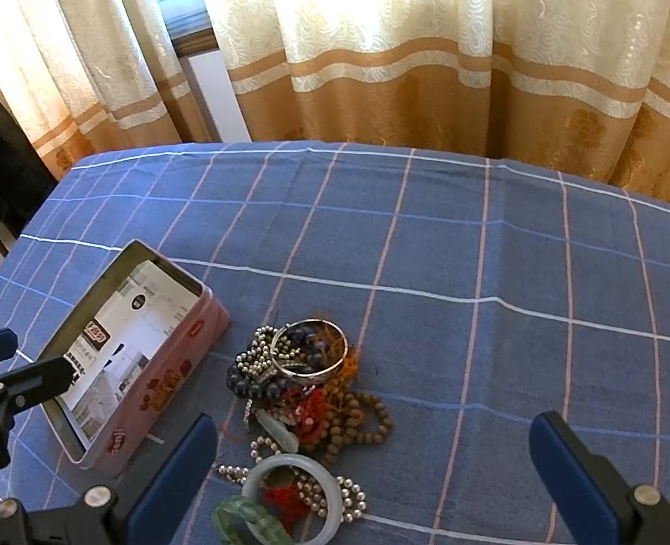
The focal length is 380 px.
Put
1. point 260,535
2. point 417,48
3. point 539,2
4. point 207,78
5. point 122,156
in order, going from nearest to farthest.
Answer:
point 260,535, point 539,2, point 122,156, point 417,48, point 207,78

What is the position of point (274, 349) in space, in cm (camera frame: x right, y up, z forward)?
(-4.7, -5.8, 28.5)

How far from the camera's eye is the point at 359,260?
1.160 feet

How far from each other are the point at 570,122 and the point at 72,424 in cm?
89.2

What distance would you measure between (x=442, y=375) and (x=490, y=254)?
4.96 inches

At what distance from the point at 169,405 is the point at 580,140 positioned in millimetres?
784

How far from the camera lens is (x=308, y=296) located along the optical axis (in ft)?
1.121

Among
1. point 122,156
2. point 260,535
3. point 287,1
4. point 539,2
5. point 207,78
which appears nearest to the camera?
point 260,535

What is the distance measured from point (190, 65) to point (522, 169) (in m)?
0.871

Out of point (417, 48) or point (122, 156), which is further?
point (417, 48)

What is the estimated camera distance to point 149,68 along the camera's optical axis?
2.485 feet

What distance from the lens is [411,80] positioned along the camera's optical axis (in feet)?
2.300

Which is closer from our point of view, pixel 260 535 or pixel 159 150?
pixel 260 535

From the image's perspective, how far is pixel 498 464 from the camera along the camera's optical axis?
0.729 feet

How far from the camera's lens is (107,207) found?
19.93 inches

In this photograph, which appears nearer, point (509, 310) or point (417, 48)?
point (509, 310)

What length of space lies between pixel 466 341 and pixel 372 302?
0.086 metres

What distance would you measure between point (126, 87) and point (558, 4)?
36.08 inches

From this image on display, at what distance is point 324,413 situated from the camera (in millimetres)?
248

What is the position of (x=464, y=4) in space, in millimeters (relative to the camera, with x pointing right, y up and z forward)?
(201, 458, 495)

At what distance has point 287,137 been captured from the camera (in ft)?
2.937

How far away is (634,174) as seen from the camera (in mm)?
647

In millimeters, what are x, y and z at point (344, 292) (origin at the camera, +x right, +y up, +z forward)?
(8, -17, 336)
